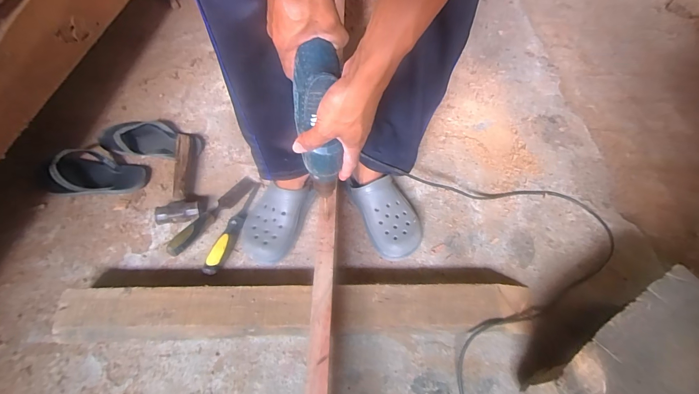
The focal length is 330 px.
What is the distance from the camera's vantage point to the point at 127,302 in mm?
590

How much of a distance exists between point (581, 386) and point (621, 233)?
47.1 cm

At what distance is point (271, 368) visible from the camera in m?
0.586

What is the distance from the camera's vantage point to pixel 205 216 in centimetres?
71.2

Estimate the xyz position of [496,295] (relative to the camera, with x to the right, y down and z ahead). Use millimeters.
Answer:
(275, 184, 621)

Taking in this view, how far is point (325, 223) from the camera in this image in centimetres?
57.6

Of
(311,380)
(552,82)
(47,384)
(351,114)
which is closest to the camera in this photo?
(351,114)

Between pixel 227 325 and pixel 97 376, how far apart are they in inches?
9.21

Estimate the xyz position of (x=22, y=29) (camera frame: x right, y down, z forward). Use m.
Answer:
(-0.659, -0.338, 0.667)

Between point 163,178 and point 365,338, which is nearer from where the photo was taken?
point 365,338

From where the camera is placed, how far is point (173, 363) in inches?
23.08

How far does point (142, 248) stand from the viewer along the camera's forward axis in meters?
0.698

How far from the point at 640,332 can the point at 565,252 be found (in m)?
0.241

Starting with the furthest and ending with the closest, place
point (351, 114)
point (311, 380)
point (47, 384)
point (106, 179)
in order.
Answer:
1. point (106, 179)
2. point (47, 384)
3. point (311, 380)
4. point (351, 114)

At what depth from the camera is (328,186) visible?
48.5cm

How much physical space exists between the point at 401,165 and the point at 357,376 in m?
0.415

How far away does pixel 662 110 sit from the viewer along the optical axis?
43.98 inches

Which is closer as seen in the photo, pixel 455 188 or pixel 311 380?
pixel 311 380

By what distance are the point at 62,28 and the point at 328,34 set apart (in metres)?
0.778

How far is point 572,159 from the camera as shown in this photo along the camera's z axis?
2.922 ft

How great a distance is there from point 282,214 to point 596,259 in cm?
69.1

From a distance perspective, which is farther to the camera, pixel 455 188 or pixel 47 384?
pixel 455 188

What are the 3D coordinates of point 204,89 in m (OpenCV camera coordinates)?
(-0.431, -0.318, 0.984)
